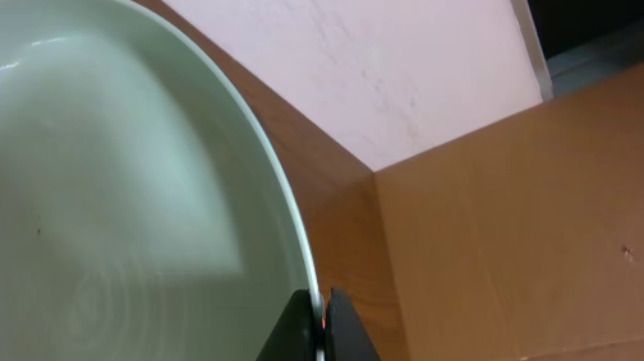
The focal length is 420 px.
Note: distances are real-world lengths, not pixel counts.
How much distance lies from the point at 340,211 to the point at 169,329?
1.924 feet

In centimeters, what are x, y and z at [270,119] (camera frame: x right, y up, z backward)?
(-7.9, 9.4, -63.1)

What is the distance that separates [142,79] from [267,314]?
3.25 inches

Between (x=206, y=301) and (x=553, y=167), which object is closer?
(x=206, y=301)

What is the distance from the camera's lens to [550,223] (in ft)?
2.244

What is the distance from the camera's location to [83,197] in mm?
135

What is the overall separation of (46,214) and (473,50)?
0.644 metres

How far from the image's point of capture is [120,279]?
133 mm

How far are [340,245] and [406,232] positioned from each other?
0.676 feet

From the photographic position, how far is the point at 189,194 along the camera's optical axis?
130mm

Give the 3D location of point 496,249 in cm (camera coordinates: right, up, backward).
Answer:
(29.9, -11.8, -71.6)

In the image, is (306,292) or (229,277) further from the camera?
(229,277)

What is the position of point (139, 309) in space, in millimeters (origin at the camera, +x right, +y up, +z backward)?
(-58, -41, -132)

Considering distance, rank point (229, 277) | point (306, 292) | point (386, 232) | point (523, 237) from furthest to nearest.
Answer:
1. point (386, 232)
2. point (523, 237)
3. point (229, 277)
4. point (306, 292)

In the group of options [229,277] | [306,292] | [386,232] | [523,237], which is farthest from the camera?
[386,232]

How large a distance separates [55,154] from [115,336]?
0.062 metres

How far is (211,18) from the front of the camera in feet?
1.804

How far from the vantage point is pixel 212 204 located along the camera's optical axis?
0.129 m

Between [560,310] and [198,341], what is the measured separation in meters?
0.662

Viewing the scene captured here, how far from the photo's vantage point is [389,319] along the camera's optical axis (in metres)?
0.710

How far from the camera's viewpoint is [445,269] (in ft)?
2.465

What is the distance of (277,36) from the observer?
23.04 inches

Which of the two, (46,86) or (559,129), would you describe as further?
(559,129)
